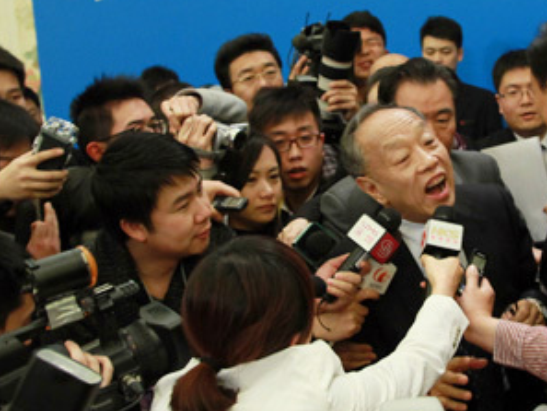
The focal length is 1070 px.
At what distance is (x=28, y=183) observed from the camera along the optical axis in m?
2.10

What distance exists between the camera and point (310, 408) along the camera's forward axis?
62.2 inches

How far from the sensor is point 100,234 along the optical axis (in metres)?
2.25

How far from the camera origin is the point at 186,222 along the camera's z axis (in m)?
2.24

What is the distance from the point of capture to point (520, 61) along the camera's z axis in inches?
134

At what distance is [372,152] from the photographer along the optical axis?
2.32 meters

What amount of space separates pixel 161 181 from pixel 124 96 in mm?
822

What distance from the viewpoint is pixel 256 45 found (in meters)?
3.75

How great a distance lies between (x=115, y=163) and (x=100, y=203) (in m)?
0.10

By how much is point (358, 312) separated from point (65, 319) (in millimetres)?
757

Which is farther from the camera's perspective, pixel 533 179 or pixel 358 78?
pixel 358 78

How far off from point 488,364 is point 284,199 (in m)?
0.89

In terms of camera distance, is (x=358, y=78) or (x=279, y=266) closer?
(x=279, y=266)

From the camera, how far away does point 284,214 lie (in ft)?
8.92

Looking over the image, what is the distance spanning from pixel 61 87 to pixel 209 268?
3.74 metres

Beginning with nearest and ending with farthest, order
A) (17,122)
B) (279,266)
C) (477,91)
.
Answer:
(279,266)
(17,122)
(477,91)

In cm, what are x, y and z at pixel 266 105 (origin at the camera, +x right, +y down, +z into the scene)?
(-2, -26, 277)

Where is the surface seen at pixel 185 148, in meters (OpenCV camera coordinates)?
(-0.18, -0.12, 2.25)

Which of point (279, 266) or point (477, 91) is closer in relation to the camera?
point (279, 266)

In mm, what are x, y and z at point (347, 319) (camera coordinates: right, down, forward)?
(144, 220, 2063)

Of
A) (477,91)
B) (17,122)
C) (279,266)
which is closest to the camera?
(279,266)

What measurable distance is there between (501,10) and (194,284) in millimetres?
2465

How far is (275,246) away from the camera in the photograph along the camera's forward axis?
66.2 inches
